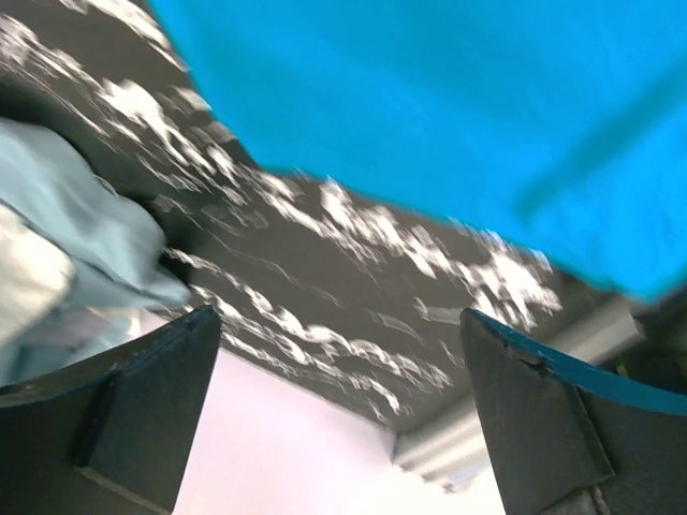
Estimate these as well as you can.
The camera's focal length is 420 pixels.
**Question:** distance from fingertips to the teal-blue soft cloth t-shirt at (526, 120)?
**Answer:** 0.127 m

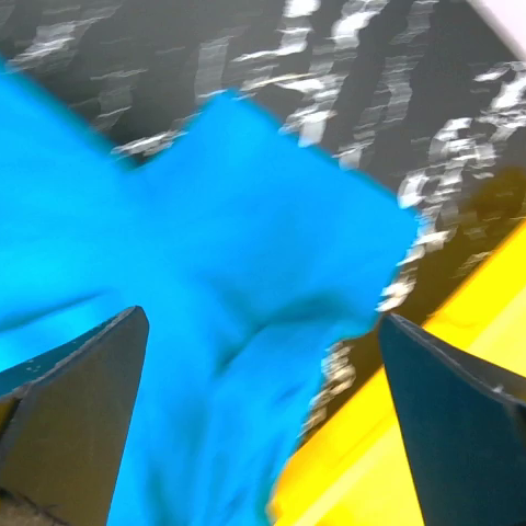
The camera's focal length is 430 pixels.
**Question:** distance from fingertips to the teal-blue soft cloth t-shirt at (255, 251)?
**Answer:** 0.125 m

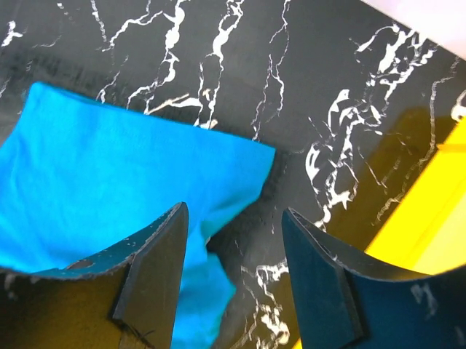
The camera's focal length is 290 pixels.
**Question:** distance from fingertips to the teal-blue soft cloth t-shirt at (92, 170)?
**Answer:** 0.110 m

